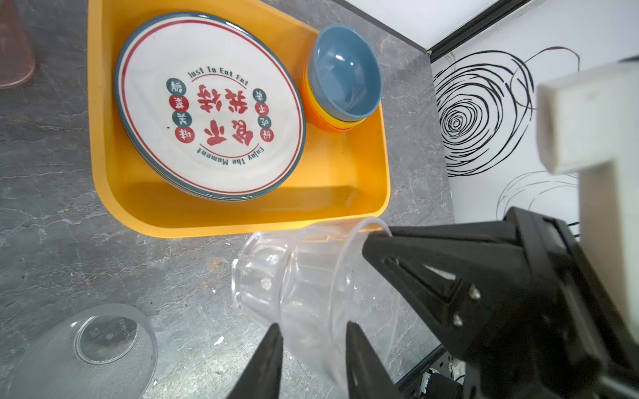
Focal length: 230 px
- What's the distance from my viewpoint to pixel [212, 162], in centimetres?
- 25.4 cm
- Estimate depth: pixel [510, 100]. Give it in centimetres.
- 58.4 cm
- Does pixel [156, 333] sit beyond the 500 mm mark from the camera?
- no
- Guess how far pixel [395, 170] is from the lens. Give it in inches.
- 19.9 in
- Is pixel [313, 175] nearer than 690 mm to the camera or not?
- yes
